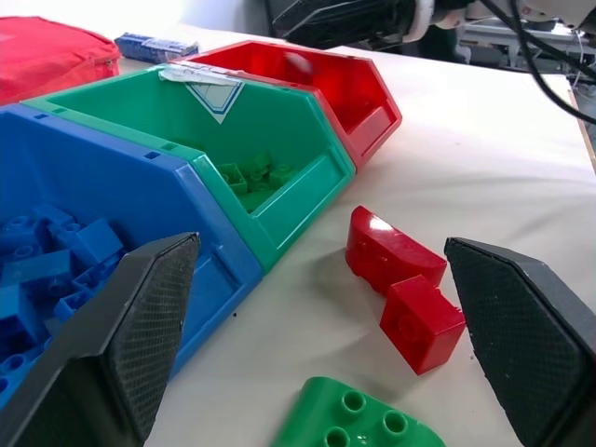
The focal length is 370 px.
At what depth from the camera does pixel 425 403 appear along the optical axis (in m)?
0.154

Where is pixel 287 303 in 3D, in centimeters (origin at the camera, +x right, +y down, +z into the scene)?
(-0.6, 4.3, 20.0)

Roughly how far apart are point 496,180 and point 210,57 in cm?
27.8

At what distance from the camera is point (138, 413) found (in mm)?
64

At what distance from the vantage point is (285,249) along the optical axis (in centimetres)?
19.1

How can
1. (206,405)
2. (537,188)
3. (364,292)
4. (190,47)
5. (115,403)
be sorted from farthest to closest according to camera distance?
1. (190,47)
2. (537,188)
3. (364,292)
4. (206,405)
5. (115,403)

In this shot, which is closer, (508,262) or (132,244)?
(508,262)

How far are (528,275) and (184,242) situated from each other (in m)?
0.076

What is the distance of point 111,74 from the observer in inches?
15.33

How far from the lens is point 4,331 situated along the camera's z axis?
15.7 cm

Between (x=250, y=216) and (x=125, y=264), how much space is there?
108 millimetres

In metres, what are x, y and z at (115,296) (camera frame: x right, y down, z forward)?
(-0.033, 0.013, 0.065)

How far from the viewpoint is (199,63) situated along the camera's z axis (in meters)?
0.296

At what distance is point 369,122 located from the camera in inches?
11.93

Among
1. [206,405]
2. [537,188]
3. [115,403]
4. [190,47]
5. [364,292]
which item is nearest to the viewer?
[115,403]

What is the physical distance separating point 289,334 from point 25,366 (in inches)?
4.28

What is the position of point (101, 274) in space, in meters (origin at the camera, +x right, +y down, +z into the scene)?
(-0.104, 0.026, 0.193)

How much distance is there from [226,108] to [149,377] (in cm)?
25.4

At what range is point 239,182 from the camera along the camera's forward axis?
26.8 centimetres

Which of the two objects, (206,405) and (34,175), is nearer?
(206,405)

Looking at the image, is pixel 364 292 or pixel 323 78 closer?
pixel 364 292

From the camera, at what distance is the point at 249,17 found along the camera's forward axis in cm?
92.0

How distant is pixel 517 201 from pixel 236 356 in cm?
24.8
